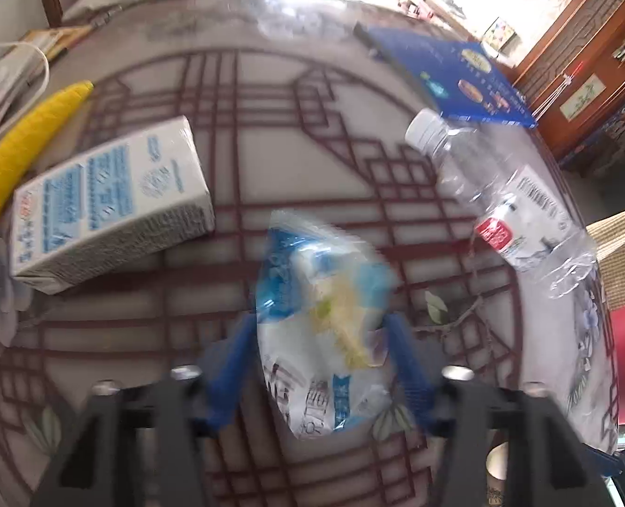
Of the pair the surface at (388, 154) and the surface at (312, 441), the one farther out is the surface at (388, 154).
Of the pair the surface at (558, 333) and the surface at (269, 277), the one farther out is the surface at (558, 333).
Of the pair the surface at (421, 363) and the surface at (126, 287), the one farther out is the surface at (126, 287).
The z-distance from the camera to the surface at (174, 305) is 12.6 cm.
